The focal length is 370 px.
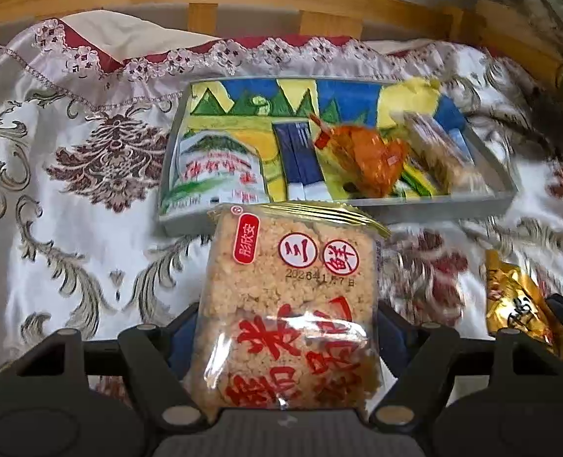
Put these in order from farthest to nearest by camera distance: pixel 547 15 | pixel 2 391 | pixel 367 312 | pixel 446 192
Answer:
pixel 547 15
pixel 446 192
pixel 367 312
pixel 2 391

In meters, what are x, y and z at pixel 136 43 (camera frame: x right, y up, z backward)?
(-0.213, 0.268, -0.450)

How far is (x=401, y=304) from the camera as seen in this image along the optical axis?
0.239m

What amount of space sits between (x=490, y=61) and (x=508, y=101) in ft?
0.311

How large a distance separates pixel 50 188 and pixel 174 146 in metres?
0.140

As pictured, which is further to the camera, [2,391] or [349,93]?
[349,93]

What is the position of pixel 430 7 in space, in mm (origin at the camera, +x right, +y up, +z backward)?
(313, 468, -619)

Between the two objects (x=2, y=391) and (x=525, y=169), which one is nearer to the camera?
(x=2, y=391)

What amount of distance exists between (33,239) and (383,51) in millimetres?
580

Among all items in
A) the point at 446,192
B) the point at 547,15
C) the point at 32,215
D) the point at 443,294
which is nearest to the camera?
the point at 443,294

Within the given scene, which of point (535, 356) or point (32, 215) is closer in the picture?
point (535, 356)

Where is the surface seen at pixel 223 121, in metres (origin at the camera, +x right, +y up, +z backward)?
(-0.073, 0.133, -0.435)

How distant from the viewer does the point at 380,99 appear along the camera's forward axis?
0.477 metres

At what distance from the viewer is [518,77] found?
44.7cm

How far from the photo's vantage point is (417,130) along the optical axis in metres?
0.369

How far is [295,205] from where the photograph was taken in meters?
0.154

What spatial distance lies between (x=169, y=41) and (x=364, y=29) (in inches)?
13.53

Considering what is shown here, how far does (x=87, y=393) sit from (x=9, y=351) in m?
0.184

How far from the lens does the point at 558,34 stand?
387 millimetres

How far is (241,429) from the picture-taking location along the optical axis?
2.23 inches

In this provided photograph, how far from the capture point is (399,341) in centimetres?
11.0

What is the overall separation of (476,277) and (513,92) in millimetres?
329

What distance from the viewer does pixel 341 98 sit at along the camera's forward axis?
0.470 meters
